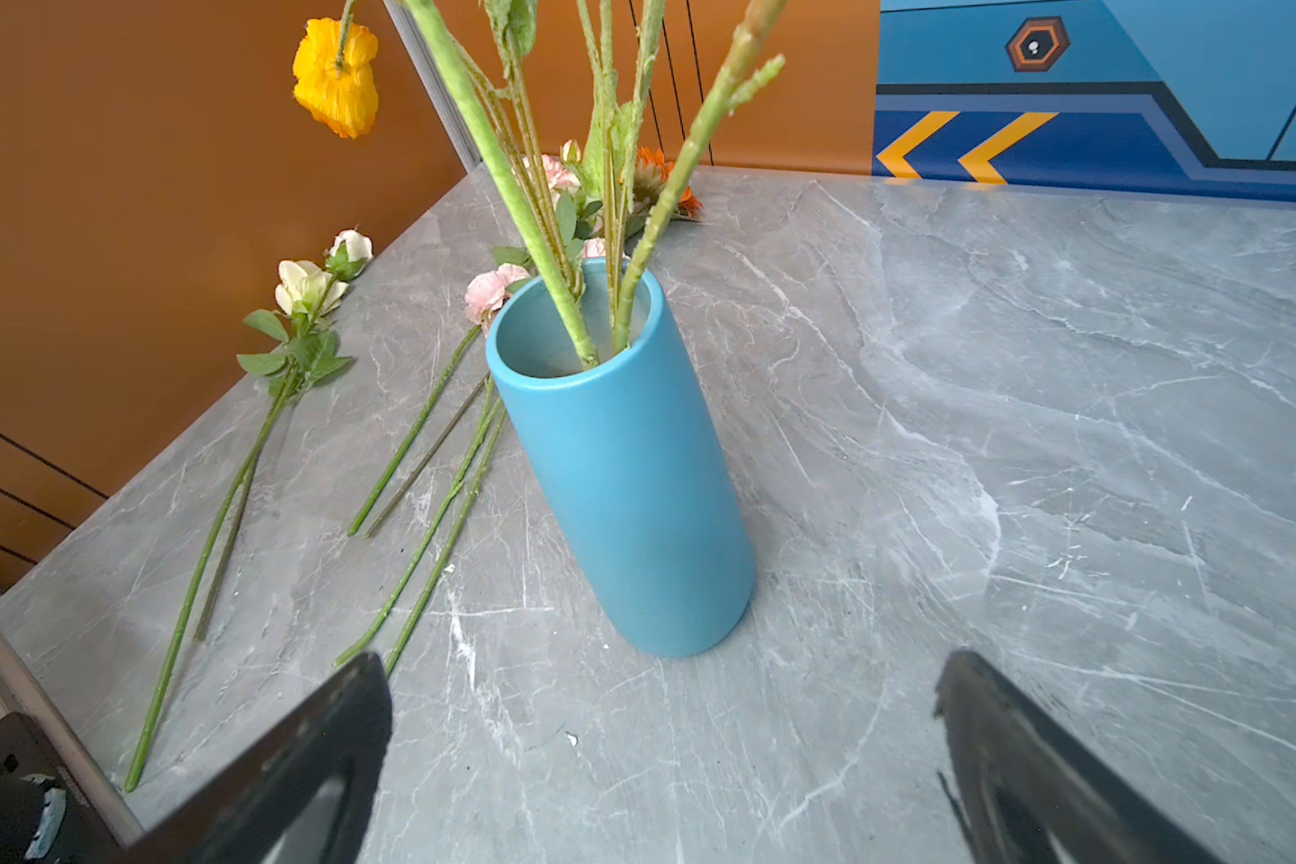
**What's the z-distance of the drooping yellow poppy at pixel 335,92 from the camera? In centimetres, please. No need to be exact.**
Roughly 32 cm

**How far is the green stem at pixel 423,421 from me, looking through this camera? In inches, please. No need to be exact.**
Roughly 20 in

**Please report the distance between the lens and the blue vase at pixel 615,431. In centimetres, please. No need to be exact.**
Roughly 20 cm

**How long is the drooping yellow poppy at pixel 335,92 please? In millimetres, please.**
Roughly 62 mm

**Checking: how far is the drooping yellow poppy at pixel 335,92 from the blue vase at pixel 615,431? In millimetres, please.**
Roughly 269 mm

